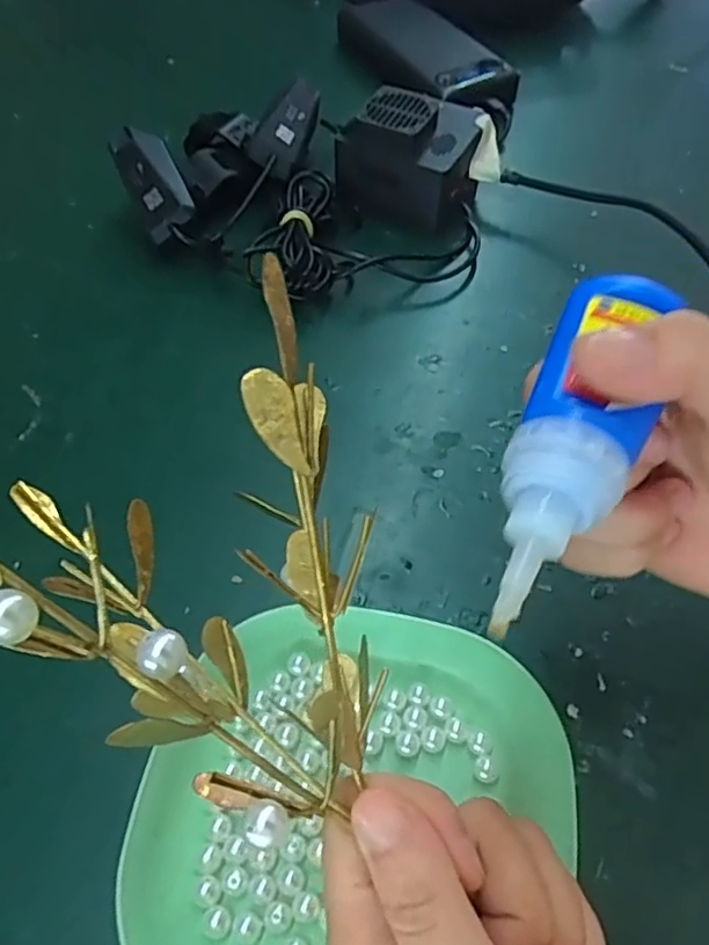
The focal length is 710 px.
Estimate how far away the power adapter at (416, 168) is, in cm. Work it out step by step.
Edges: (407, 90), (407, 228)
Actual size ≈ 8.9 cm
Apparent size = 228 - 90 = 138 px
Distance from the camera = focal length × actual size / apparent size = 710 × 8.9 / 138 = 45.8 cm
